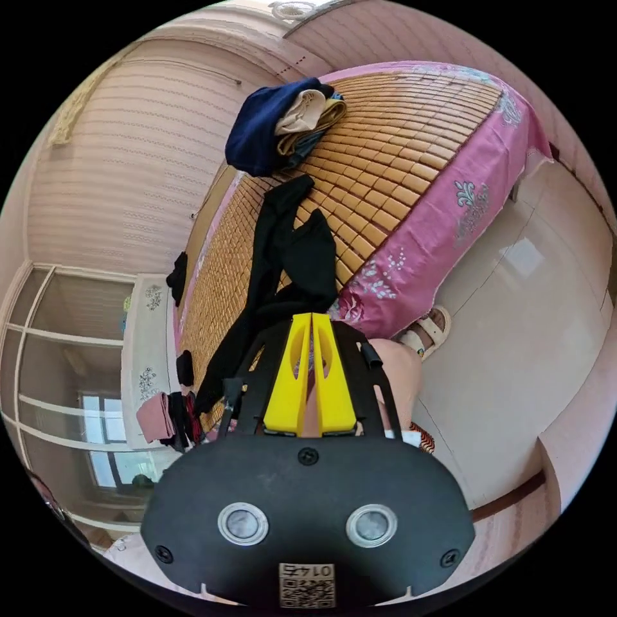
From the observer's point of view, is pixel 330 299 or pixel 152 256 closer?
pixel 330 299

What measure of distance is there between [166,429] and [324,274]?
36.72 inches

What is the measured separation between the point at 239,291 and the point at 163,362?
4.171 feet

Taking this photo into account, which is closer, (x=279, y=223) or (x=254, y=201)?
(x=279, y=223)

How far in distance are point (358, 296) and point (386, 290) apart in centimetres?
3.7

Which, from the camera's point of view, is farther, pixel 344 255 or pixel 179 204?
pixel 179 204

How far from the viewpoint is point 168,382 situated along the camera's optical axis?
1062 millimetres

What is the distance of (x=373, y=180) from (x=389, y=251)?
0.112 metres

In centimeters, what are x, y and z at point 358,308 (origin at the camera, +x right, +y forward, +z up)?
(6.4, 24.0, 0.7)

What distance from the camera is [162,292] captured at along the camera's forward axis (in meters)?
1.431

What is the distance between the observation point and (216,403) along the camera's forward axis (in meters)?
0.531

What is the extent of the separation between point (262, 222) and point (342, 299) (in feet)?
0.794

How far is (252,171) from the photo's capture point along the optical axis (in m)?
0.314

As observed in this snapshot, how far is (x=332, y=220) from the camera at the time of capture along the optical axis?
0.255 metres

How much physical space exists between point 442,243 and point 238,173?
3.038 ft

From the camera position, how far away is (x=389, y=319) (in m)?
0.248

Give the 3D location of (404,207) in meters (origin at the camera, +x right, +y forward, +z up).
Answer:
(0.111, 0.175, 0.125)

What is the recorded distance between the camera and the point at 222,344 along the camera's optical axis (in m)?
0.438

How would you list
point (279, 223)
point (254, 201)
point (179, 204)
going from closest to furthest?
point (279, 223)
point (254, 201)
point (179, 204)

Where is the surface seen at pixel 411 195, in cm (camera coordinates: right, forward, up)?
(12.0, 16.7, 14.1)

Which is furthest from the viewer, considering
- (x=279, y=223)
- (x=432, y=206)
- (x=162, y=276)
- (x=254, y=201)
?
(x=162, y=276)

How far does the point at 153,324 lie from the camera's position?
1214mm

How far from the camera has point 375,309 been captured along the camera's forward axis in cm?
23.4
